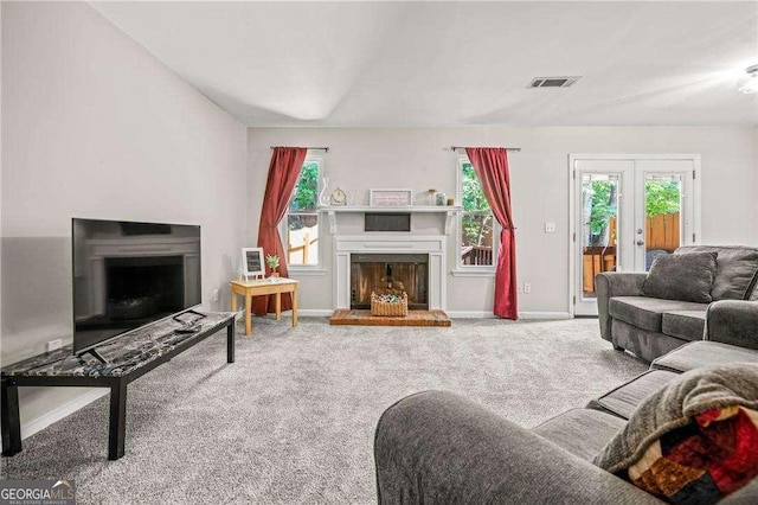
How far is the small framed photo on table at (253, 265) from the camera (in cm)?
420.3
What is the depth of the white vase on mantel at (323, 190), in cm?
477.3
